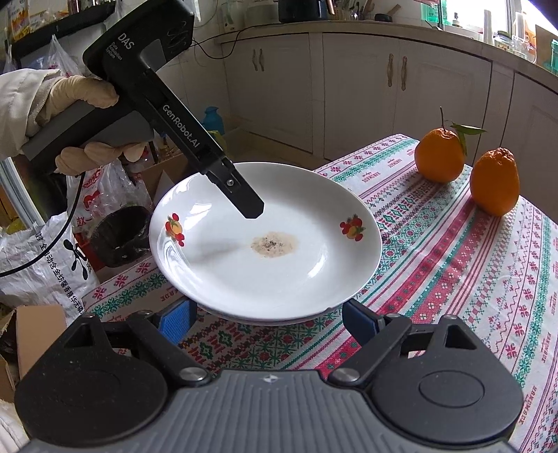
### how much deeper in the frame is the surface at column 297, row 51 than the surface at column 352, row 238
roughly 860 mm

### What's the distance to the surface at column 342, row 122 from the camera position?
roughly 1132 mm

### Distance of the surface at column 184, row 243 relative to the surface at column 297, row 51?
roughly 1302 mm

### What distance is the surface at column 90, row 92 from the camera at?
roughly 136 mm

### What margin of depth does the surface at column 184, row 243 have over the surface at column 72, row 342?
roughly 110 mm

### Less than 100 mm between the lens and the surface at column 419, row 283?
no

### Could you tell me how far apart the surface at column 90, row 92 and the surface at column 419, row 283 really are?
roughly 321 mm

